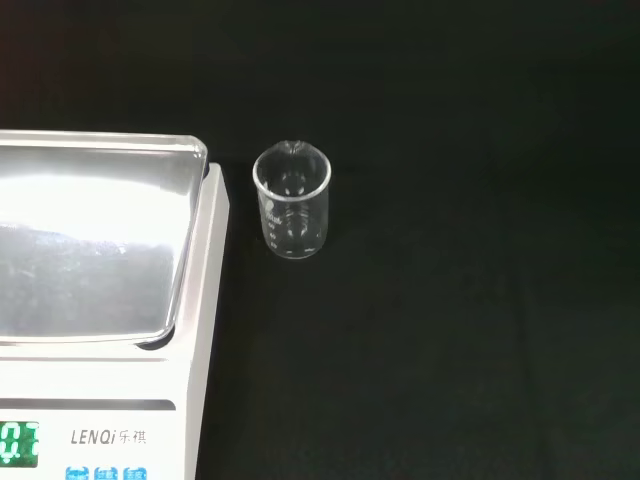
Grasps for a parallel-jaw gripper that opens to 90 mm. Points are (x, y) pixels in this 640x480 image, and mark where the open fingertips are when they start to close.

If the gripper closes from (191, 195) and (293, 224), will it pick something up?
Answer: No

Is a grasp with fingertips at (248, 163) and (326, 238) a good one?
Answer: Yes

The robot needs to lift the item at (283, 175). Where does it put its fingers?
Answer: [[241, 197], [345, 191]]

